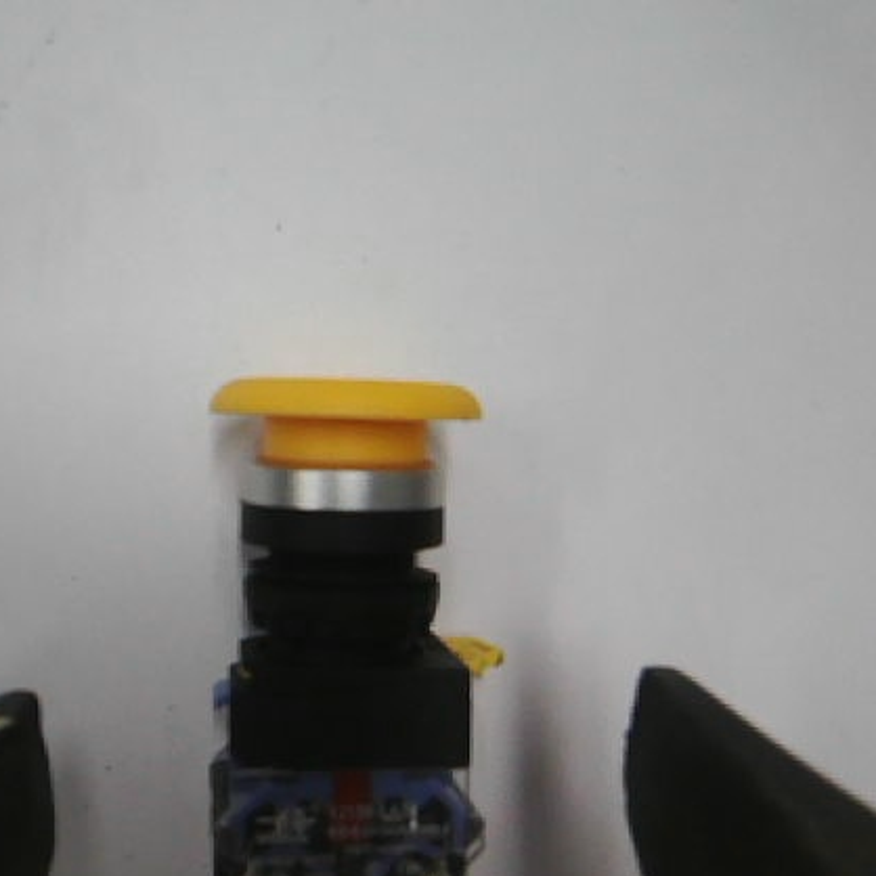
**how far sideways is the small yellow-capped push-button switch at (323, 420) from the tool tip
Use cm. Format: JSON Use signs: + is left.**
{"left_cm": 0.3}

**In the wrist cam view, is the small yellow-capped push-button switch at (323, 420) up or down from where the gripper points, and by how much? Use cm. Format: JSON Positive means up.**
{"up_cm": 3.3}

